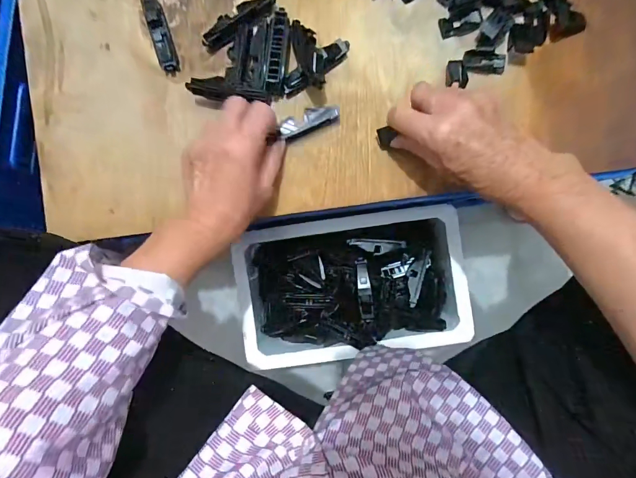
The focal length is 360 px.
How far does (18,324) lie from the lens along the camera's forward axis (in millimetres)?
239

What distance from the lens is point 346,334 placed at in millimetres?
486

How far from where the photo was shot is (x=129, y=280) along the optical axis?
10.05 inches

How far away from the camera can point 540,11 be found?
1.195ft

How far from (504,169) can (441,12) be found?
0.194m

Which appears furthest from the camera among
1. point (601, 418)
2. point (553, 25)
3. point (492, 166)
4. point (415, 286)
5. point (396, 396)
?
point (601, 418)

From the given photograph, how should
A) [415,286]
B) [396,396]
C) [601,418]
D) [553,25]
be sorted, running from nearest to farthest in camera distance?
[396,396]
[553,25]
[415,286]
[601,418]

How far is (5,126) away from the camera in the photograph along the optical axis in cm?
40.3

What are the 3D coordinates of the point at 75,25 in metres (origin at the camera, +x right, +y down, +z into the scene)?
(-0.249, -0.219, 0.372)

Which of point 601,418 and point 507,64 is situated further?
point 601,418

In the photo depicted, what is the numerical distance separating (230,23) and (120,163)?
7.08 inches

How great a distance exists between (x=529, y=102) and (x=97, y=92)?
44.4 centimetres

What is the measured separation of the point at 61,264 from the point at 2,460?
0.123m

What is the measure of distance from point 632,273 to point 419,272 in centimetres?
26.2

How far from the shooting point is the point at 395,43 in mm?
371

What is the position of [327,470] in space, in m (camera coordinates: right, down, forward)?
(0.007, 0.169, 0.265)

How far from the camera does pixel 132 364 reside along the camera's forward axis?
25.5 centimetres

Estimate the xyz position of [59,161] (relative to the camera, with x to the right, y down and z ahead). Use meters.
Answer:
(-0.265, -0.080, 0.371)

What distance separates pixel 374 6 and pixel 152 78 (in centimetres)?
23.8

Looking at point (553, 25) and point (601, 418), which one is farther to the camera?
point (601, 418)

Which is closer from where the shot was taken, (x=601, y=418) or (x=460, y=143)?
(x=460, y=143)

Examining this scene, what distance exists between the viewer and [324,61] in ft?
1.186

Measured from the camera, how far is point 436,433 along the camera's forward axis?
0.312 m
